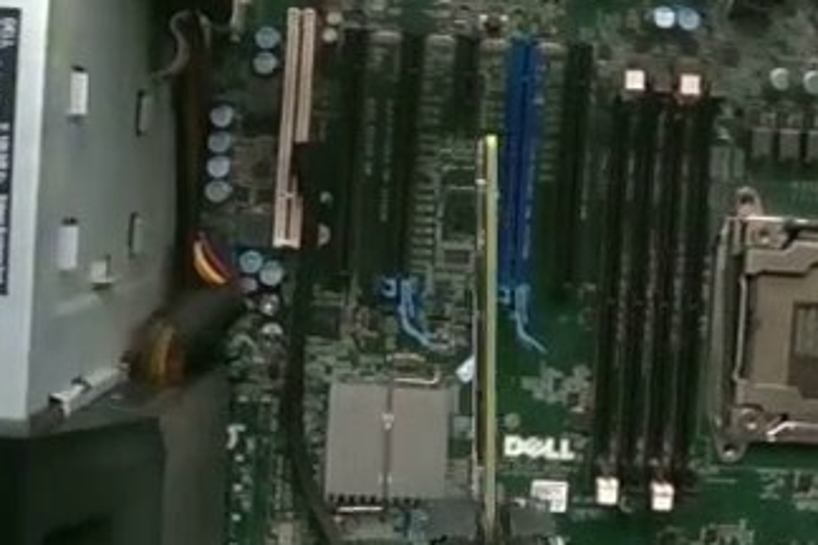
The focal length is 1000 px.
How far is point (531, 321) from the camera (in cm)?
37.3
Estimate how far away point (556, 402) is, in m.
0.37
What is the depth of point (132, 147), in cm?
30.3
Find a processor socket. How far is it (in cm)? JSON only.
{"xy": [814, 291], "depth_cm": 37.3}
